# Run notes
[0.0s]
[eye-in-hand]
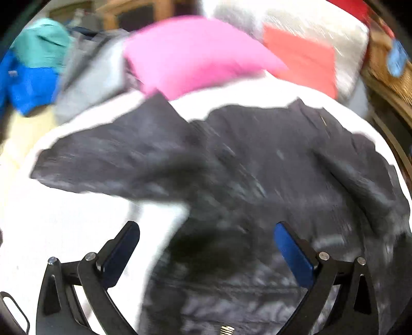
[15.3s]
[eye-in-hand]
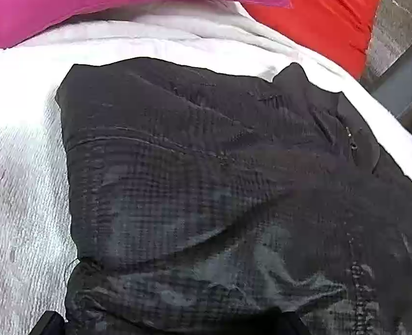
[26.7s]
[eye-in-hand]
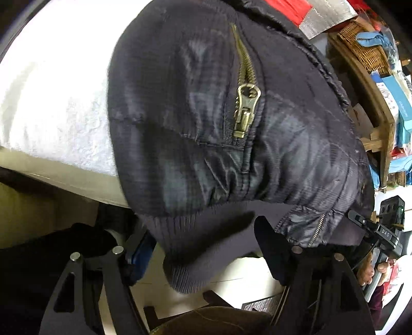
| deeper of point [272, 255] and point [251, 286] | point [251, 286] |
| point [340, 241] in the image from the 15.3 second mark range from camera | 13.7cm |
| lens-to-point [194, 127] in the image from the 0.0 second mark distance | 22.2cm |
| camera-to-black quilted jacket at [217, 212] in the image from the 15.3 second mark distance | 11.9cm |
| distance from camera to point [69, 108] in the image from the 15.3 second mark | 15.4cm |
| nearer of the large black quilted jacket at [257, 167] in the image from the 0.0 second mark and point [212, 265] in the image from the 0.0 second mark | point [212, 265] in the image from the 0.0 second mark |
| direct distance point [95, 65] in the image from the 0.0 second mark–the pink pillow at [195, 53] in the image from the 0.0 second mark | 37.4cm |
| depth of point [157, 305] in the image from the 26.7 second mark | 53.4cm |
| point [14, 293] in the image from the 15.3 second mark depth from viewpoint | 10.6cm |
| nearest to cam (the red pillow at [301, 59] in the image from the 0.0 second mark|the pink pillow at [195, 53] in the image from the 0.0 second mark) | the pink pillow |
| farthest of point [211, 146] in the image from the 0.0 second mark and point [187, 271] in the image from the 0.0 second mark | point [211, 146] in the image from the 0.0 second mark |
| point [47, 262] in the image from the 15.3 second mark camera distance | 12.3cm |
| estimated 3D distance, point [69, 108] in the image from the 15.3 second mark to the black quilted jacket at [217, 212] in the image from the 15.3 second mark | 10.2cm |
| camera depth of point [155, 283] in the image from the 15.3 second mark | 9.6cm |
